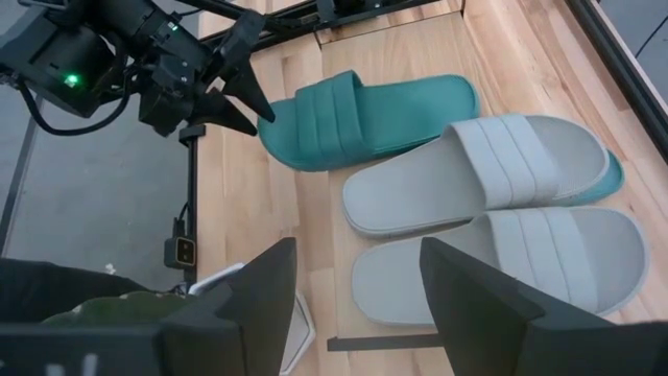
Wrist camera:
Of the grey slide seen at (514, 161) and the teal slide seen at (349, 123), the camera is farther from the teal slide.
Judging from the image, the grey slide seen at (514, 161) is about 25.5 centimeters long.
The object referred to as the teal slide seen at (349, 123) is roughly 25.5 centimeters long.
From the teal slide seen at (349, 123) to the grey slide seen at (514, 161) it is 16.5 centimeters.
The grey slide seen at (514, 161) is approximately 9.0 centimeters in width.
